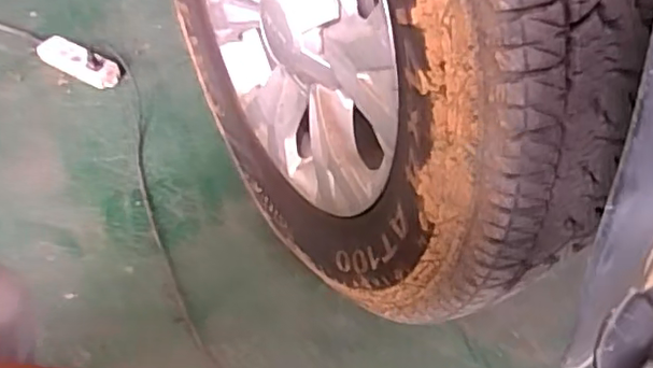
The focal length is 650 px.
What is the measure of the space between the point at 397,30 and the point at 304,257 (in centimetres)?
43.6

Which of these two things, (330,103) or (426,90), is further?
(330,103)

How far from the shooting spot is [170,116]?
117.7cm

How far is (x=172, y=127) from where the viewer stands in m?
1.157

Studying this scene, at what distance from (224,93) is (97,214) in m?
0.267

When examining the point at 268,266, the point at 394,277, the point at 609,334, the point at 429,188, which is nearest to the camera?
the point at 609,334

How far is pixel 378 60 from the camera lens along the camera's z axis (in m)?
0.572

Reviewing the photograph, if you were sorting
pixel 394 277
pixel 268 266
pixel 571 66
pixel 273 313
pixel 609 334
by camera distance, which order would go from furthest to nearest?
pixel 268 266, pixel 273 313, pixel 394 277, pixel 571 66, pixel 609 334

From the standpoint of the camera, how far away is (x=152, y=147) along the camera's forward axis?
1.115 meters

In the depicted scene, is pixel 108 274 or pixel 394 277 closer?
pixel 394 277

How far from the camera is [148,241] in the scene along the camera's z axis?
0.946m

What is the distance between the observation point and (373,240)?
66.8 cm

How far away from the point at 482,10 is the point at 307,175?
1.495ft

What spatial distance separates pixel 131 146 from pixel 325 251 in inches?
19.00

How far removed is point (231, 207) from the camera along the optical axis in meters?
1.010

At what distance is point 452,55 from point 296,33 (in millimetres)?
275

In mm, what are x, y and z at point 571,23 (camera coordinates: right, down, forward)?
(164, -106, 442)

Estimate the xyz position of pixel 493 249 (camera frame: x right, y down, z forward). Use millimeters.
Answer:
(138, 55, 530)

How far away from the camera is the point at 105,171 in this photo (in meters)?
1.064

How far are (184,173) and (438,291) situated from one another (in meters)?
0.573

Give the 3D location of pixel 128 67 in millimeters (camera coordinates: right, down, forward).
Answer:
(-373, -216, 1254)

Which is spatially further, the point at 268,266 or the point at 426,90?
the point at 268,266

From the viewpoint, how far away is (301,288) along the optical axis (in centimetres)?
87.4
